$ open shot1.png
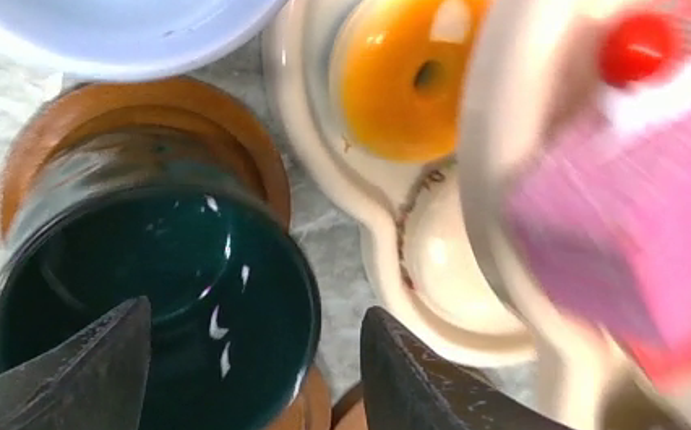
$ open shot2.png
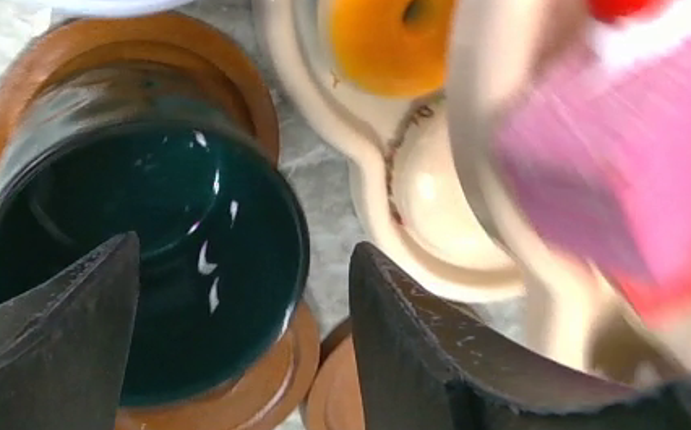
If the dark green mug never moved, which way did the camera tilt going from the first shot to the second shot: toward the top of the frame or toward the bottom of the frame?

toward the bottom of the frame

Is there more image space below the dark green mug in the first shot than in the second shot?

no

